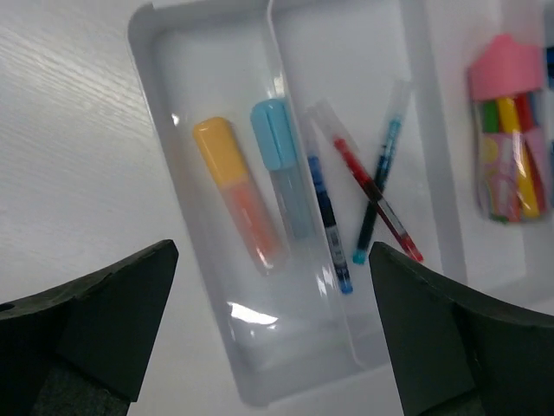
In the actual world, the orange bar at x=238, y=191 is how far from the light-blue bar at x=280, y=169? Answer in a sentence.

The distance from the orange bar at x=238, y=191 to the light-blue bar at x=280, y=169 is 3.3 cm.

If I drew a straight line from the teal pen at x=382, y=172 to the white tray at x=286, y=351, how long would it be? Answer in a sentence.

Measured in 3D, the distance from the teal pen at x=382, y=172 to the white tray at x=286, y=351 is 16.3 cm.

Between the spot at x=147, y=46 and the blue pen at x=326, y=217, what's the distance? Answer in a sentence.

The distance of the spot at x=147, y=46 from the blue pen at x=326, y=217 is about 16.7 cm.

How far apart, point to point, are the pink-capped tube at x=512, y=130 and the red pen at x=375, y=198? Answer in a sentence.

As the crow flies, the pink-capped tube at x=512, y=130 to the red pen at x=375, y=198 is 10.2 cm.

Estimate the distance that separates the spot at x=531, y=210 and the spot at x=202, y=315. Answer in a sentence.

The distance of the spot at x=531, y=210 from the spot at x=202, y=315 is about 25.2 cm.

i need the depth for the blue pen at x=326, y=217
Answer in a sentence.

Relative to the camera, the blue pen at x=326, y=217 sits at a depth of 25.4 cm.

